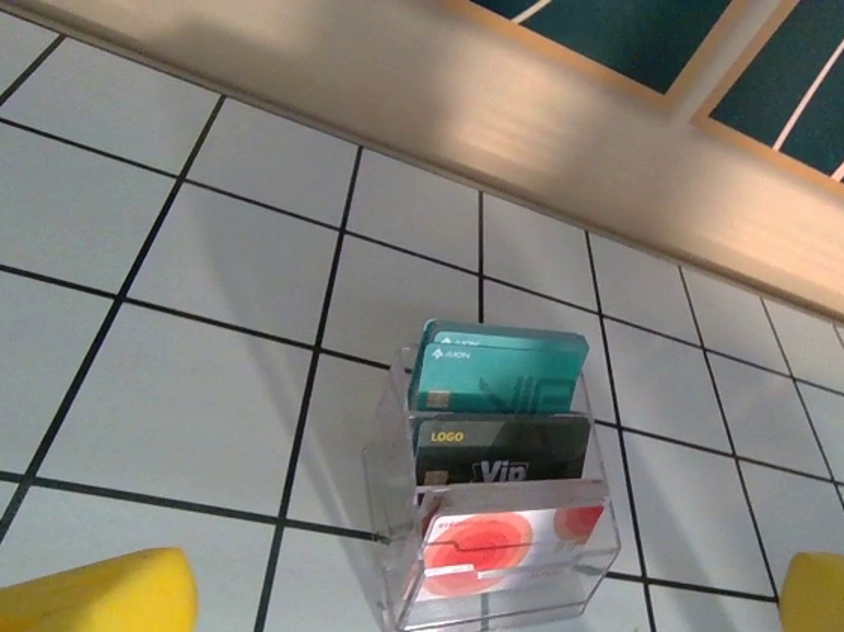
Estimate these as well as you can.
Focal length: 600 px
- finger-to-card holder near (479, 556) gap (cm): 18
